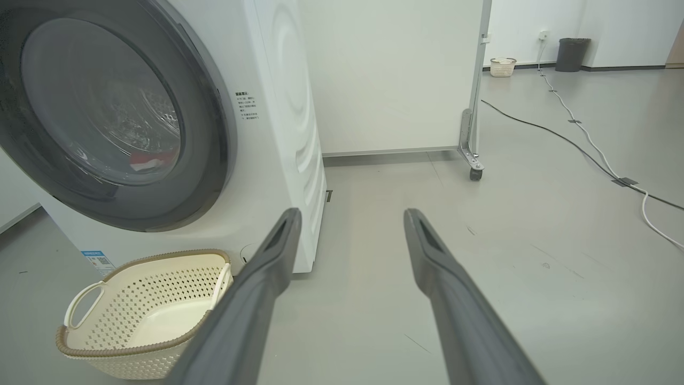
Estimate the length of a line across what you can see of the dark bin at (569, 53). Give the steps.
Physical size ≈ 21.6 cm
Edges: (558, 52), (583, 56)
Apparent size = sqrt((583 - 558)^2 + (56 - 52)^2) = 25 px
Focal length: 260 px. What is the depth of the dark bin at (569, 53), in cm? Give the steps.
Depth = focal length * physical size / apparent size = 260 * 21.6 / 25 = 224.6 cm
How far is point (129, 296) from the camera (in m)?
0.579
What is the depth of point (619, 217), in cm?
74.7
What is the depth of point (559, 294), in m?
0.571
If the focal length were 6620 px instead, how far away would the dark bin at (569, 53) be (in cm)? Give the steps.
Depth = focal length * physical size / apparent size = 6620 * 21.6 / 25 = 5719.7 cm
